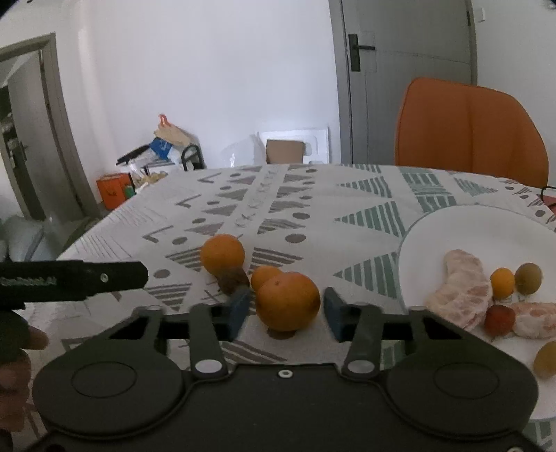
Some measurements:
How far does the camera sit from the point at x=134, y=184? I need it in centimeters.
183.2 cm.

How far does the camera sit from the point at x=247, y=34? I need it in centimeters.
122.7 cm.

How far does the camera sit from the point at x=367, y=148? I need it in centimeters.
146.5 cm.

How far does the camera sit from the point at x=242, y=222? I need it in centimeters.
28.0 cm.

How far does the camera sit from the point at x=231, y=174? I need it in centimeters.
41.9 cm.

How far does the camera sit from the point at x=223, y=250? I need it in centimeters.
20.5 cm.

